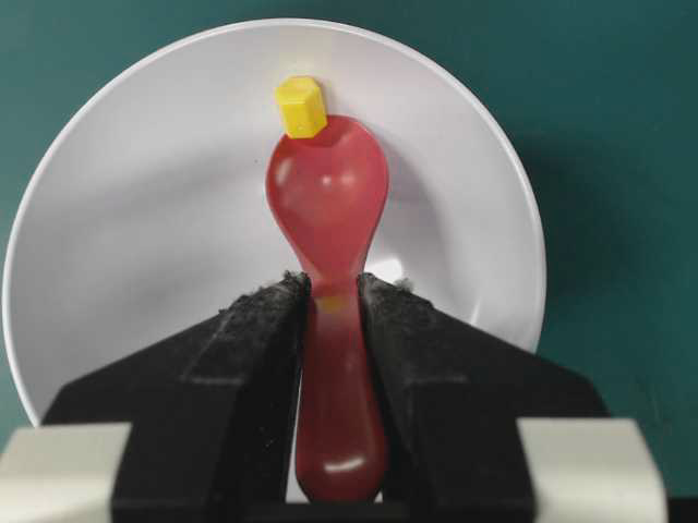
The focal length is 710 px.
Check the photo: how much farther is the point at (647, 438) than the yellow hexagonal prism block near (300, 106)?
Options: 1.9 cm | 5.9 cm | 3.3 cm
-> 3.3 cm
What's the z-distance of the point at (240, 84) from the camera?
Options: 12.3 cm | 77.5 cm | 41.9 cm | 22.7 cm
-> 22.7 cm
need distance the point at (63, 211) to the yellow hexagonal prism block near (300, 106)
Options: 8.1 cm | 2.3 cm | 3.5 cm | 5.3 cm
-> 8.1 cm
